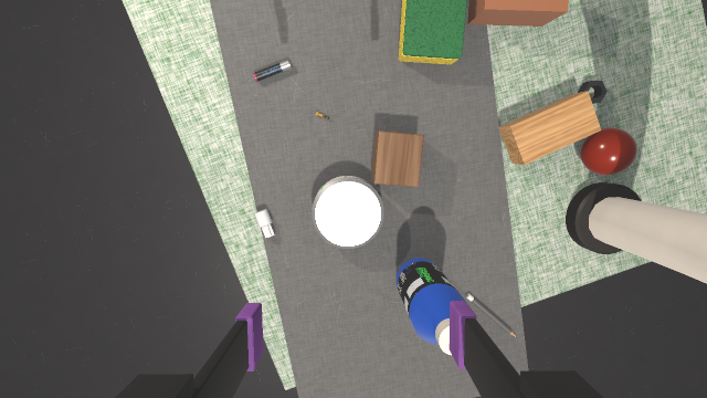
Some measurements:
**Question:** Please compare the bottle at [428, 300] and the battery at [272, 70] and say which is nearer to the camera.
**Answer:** The bottle.

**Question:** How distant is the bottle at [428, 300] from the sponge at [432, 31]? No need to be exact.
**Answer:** About 0.29 m.

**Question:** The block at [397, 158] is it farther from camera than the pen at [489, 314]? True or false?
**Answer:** False.

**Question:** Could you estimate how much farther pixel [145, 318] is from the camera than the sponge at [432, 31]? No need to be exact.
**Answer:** About 0.88 m.

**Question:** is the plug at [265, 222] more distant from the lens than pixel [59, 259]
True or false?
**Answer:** False.

